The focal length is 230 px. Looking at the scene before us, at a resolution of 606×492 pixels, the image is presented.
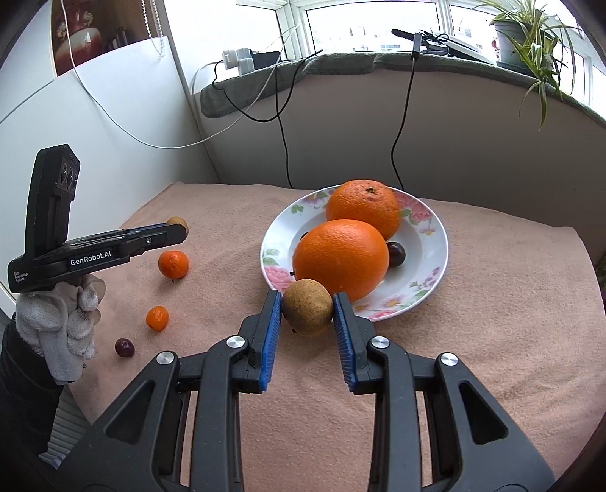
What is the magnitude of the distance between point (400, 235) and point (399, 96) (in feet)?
0.822

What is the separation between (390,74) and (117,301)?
0.544m

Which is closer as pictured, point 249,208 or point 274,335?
point 274,335

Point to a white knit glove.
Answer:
(57, 322)

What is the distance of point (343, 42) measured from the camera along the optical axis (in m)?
0.832

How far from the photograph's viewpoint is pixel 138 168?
41.0 cm

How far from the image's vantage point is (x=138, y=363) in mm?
176

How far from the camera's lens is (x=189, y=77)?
1.459ft

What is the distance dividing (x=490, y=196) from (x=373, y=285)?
0.374 meters

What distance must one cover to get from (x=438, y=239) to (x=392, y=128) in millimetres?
252

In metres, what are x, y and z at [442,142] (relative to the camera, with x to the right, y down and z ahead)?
(0.238, -0.168, 0.326)

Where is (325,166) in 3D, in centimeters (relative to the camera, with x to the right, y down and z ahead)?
(4.2, -14.9, 45.9)

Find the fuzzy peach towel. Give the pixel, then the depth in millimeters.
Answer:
(492, 341), 133 millimeters

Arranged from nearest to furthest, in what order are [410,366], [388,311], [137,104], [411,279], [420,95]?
[410,366], [388,311], [411,279], [420,95], [137,104]

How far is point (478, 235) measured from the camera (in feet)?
0.703

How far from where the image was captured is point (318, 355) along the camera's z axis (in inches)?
6.56

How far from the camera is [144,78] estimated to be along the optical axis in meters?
0.342

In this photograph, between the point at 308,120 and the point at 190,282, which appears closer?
the point at 190,282

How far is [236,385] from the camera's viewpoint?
61 mm
